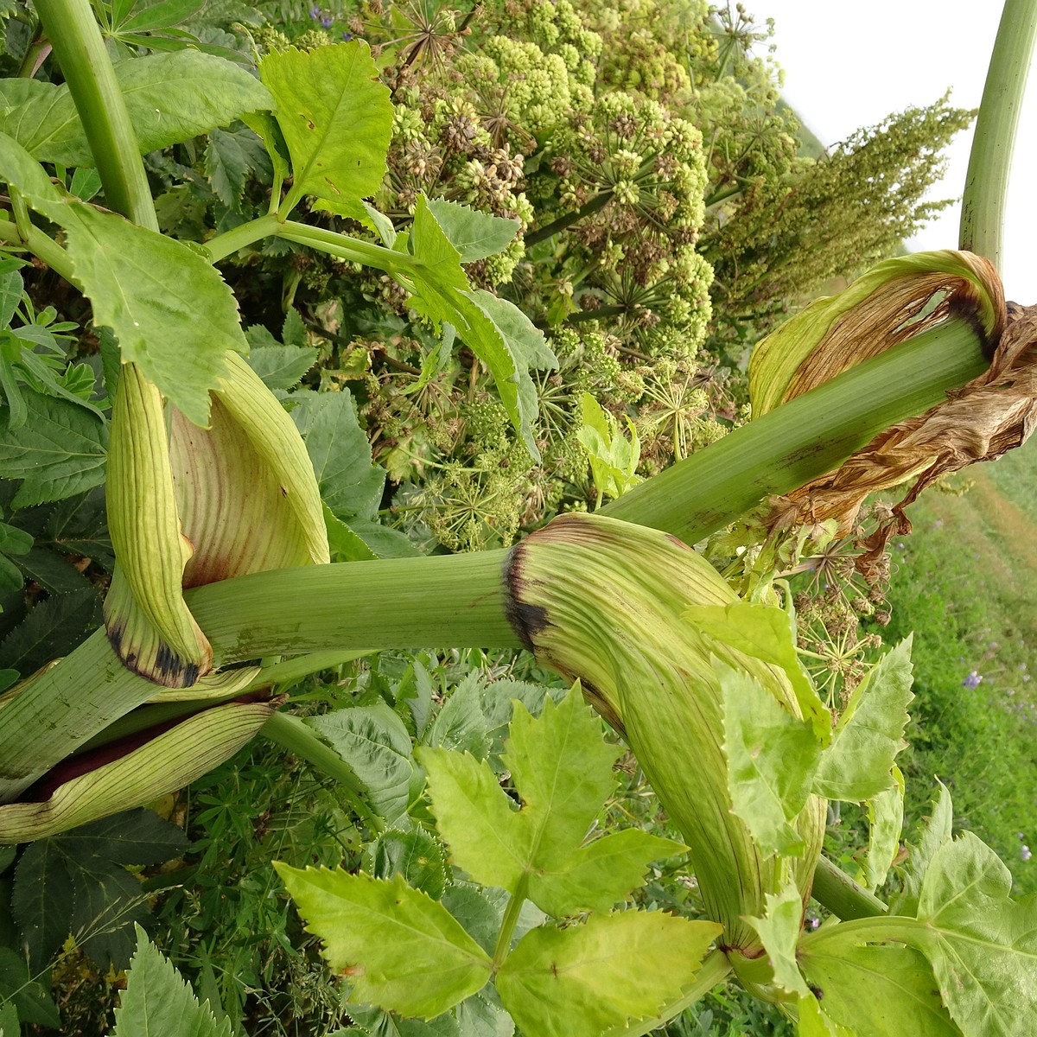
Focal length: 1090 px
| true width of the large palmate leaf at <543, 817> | 9.0 cm |
